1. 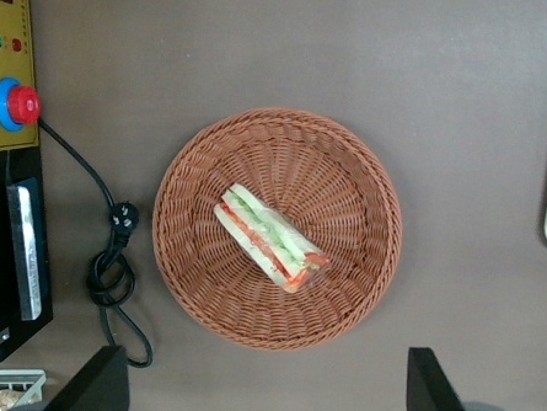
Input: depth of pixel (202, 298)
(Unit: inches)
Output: 23.6 in.
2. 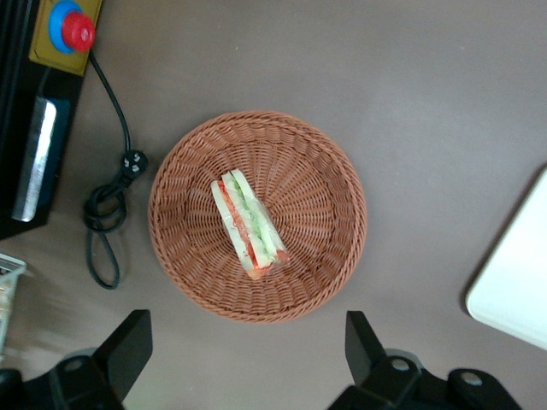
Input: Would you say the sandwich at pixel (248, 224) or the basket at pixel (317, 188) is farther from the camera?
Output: The basket.
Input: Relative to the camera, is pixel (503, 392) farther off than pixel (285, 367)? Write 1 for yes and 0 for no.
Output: 0
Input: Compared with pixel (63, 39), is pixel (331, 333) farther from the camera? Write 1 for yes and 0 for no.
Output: 1
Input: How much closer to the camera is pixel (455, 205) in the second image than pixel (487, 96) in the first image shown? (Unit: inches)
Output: 3.2 in.
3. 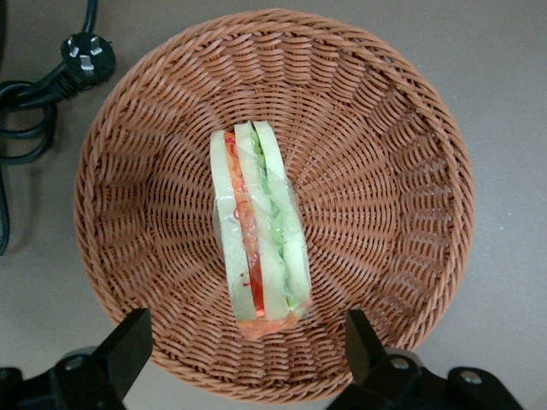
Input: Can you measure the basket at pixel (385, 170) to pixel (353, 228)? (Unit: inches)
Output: 2.2 in.
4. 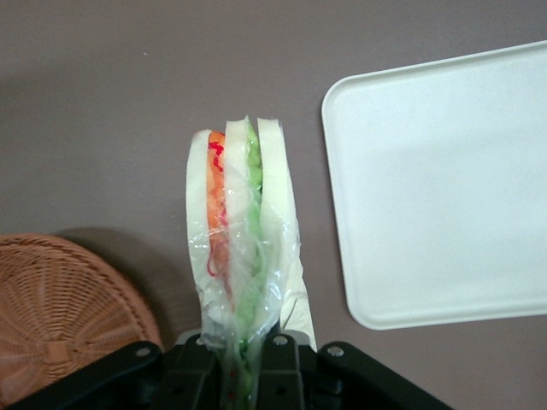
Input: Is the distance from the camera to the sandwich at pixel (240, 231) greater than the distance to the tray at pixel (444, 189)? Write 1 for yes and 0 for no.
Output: 0
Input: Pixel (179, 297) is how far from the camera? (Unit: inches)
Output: 15.1 in.
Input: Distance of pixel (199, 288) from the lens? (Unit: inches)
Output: 5.0 in.
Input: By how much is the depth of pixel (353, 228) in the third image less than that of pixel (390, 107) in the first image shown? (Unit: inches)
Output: 11.7 in.
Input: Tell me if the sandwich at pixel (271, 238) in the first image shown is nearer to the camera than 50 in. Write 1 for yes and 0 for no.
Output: 1
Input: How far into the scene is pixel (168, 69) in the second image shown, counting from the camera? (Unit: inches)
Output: 18.0 in.
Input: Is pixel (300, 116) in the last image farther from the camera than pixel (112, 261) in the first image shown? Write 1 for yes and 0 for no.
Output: 0
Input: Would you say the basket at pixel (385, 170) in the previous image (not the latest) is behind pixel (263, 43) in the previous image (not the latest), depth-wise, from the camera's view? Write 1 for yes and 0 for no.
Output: 1
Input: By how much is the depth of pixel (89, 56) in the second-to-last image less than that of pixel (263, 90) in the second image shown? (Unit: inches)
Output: 8.0 in.
